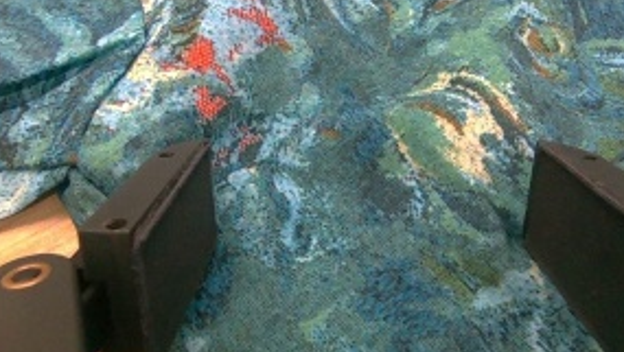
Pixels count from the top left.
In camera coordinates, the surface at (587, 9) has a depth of 13.1 cm.
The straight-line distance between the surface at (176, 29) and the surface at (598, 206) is 10.8 cm.
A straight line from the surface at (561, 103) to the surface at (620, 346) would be 6.9 cm long.
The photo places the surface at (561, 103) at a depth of 11.9 cm.
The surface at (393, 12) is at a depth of 13.5 cm.
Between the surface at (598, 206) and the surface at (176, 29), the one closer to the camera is the surface at (598, 206).
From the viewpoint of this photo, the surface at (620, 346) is 6.9 cm away.
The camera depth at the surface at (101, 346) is 6.9 cm.
